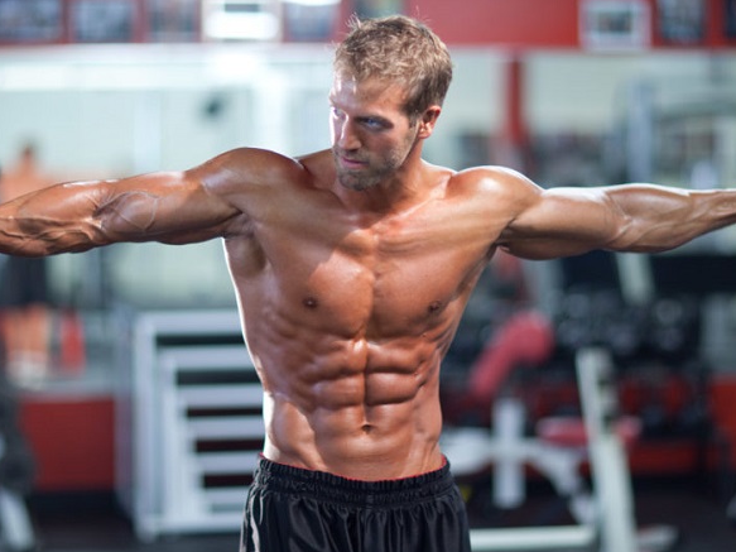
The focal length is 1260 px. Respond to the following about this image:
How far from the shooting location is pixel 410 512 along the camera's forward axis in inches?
81.8

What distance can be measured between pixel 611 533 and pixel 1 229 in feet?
7.63

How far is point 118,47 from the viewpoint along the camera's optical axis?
5601 mm

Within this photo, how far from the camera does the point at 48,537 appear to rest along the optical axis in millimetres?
5070

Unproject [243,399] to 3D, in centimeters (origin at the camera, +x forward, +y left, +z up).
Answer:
(520, 52, -51)

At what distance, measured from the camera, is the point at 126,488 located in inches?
215

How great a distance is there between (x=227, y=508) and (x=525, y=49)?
2.49m

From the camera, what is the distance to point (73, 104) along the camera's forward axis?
5771 mm

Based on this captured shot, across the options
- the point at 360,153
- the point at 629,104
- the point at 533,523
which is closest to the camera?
the point at 360,153

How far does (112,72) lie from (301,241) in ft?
13.0

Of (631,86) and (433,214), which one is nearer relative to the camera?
(433,214)

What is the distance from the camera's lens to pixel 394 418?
83.1 inches

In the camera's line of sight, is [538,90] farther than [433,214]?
Yes

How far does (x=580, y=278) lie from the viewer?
604cm

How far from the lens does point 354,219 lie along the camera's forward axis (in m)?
2.07

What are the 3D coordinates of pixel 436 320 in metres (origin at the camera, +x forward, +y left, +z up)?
(2.13, -0.12, -0.07)

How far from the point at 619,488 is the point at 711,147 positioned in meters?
3.01

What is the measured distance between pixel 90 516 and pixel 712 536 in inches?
103

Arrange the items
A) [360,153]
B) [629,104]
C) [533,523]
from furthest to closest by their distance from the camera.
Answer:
[629,104] → [533,523] → [360,153]

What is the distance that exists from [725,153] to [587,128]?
2.32 feet

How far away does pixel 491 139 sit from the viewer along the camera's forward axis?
6.33m

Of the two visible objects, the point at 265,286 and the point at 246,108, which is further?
the point at 246,108

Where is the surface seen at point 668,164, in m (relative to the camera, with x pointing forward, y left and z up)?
(6.27, -1.50, 0.55)
